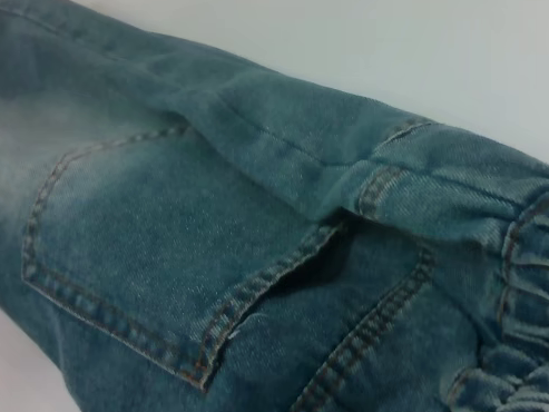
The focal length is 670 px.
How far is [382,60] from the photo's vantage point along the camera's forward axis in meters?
0.362

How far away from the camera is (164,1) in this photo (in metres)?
0.472

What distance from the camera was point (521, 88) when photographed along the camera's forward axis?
1.046ft

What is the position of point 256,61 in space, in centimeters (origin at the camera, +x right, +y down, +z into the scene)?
(-1.0, -8.4, 39.8)

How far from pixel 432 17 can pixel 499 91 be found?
2.80 inches

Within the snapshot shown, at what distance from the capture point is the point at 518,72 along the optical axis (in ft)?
1.066

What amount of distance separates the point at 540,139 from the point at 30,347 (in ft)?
0.840

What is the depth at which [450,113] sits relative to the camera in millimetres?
324

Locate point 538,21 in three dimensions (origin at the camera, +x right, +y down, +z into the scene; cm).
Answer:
(13.4, -9.4, 34.0)

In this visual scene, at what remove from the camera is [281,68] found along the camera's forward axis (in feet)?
1.270

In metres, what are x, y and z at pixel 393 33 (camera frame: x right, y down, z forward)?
(0.066, -0.095, 0.372)

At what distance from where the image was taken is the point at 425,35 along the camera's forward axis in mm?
363

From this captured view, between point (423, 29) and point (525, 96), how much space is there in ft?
0.252

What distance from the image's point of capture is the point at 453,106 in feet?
1.070

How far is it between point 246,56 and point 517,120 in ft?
0.552

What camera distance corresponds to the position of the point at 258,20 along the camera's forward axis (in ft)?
1.382
